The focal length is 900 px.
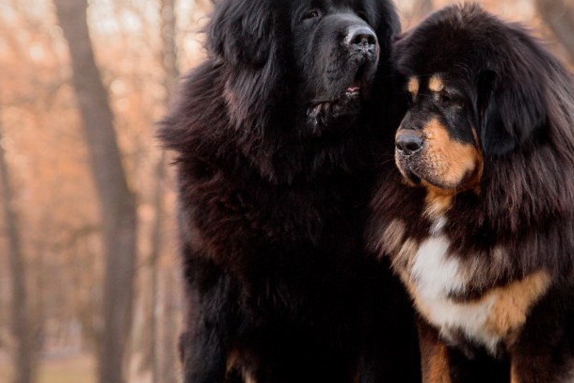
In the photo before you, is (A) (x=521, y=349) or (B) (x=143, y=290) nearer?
(A) (x=521, y=349)

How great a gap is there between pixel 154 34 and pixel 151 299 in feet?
27.0

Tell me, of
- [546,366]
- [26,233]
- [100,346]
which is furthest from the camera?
[26,233]

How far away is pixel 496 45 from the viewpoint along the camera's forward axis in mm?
3552

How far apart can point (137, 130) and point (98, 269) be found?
11628 millimetres

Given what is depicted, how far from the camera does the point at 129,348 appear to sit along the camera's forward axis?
15.0 m

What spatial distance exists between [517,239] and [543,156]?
0.35 meters

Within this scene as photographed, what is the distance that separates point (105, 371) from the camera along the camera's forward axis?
16.3 metres

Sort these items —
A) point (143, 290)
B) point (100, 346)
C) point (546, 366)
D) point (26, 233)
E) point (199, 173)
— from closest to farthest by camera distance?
point (546, 366) → point (199, 173) → point (143, 290) → point (100, 346) → point (26, 233)

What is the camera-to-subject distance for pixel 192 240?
156 inches

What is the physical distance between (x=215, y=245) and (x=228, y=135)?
0.48 m

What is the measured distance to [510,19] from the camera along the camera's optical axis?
391 centimetres

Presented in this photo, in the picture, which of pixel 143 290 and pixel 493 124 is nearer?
pixel 493 124

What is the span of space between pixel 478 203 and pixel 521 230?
0.67 ft

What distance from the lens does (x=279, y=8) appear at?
392cm

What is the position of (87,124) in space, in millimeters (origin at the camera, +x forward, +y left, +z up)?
(14311, 3094, 1045)

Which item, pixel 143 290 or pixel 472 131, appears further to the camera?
pixel 143 290

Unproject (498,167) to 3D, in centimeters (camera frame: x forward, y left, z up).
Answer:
(352, -84, 10)

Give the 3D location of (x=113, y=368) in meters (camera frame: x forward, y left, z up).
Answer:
(16.23, 3.02, -3.09)

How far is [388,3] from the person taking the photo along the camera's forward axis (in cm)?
427

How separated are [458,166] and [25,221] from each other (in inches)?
1243

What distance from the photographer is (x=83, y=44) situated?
46.1 feet

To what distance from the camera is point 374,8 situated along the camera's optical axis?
4.13 m
